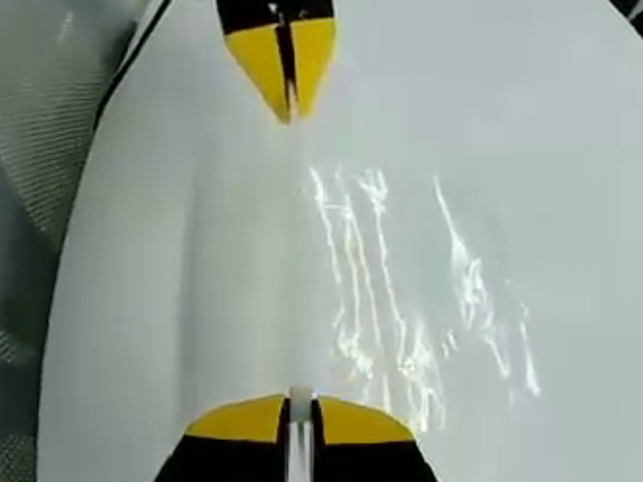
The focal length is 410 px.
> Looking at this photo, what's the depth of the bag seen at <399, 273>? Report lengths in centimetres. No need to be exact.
Approximately 25 cm
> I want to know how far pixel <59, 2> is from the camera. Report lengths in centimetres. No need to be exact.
Approximately 21 cm
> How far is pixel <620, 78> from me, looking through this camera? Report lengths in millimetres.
Approximately 556 mm
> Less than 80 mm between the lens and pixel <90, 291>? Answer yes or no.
No
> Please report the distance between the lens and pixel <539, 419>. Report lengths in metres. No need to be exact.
Approximately 0.23 m
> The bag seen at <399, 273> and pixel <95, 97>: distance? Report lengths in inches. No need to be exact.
Approximately 10 in
